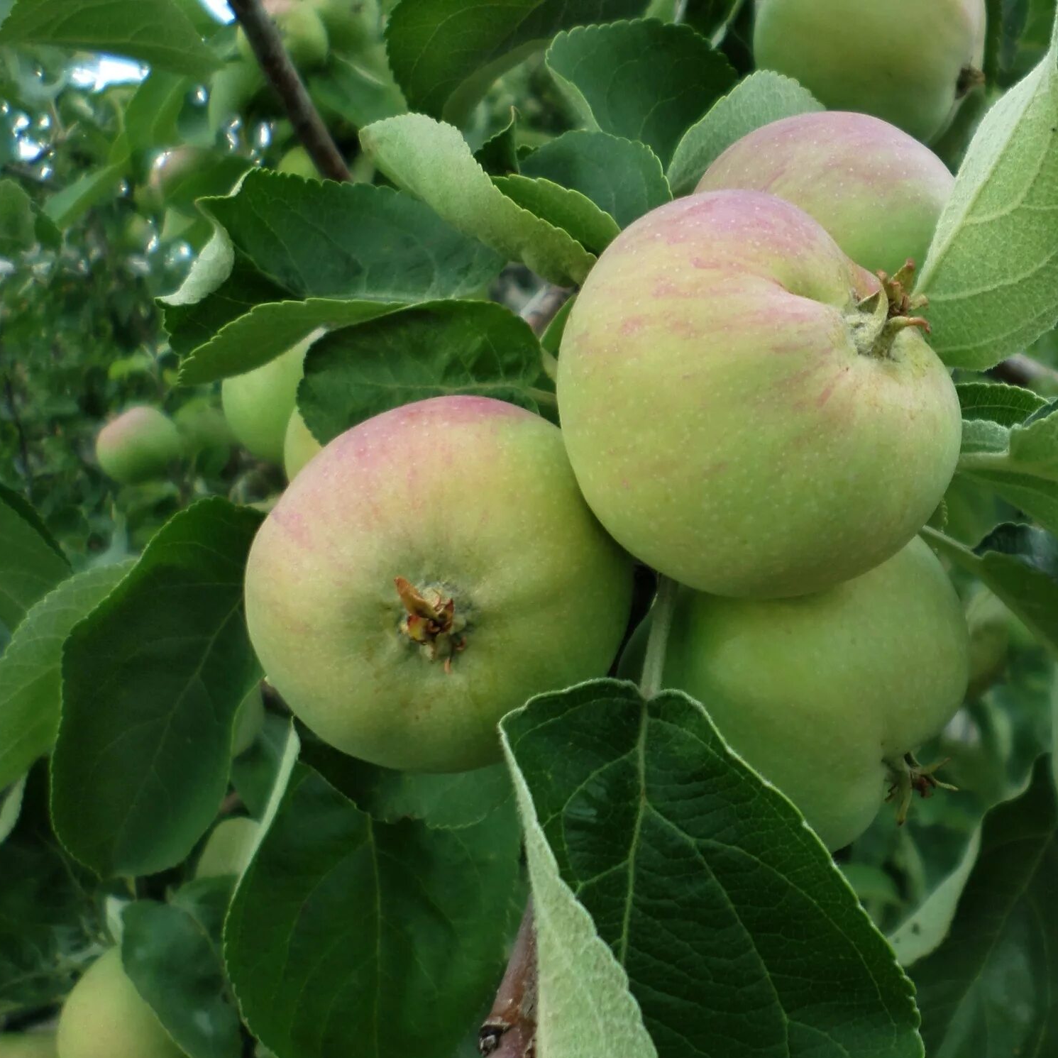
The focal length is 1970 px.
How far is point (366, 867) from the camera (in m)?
0.367
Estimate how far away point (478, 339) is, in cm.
31.1
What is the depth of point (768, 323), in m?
0.265
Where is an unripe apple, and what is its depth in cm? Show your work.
Location: (750, 400)
Opposite edges: (612, 244), (888, 556)
Size in pixels = √((888 − 612)² + (556 − 244)²) = 417 px
Physical size ≈ 5.7 cm
Depth = focal length × physical size ÷ size in pixels = 1970 × 5.7 ÷ 417 = 26.9 cm
